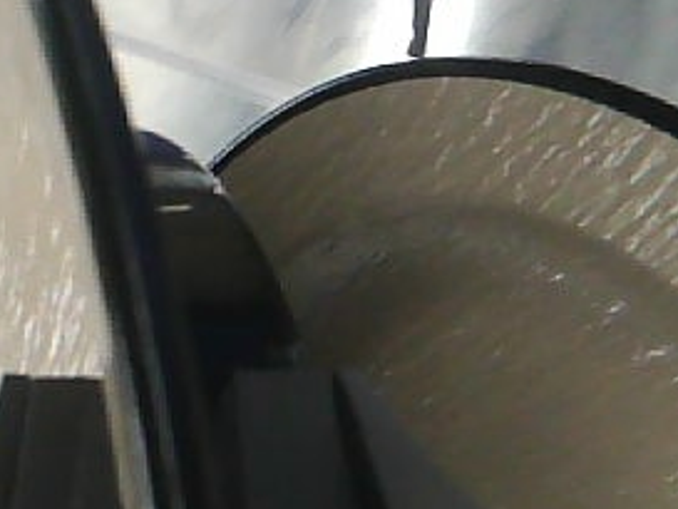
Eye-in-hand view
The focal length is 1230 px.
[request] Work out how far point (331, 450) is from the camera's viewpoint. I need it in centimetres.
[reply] Its depth is about 10 cm.
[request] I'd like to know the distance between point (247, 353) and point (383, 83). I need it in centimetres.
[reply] approx 15 cm
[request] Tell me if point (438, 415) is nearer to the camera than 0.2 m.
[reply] No
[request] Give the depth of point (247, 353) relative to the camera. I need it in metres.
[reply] 0.11 m or so.
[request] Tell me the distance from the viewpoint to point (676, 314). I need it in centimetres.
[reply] Approximately 23 cm.
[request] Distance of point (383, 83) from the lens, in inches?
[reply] Roughly 10 in from the viewpoint.
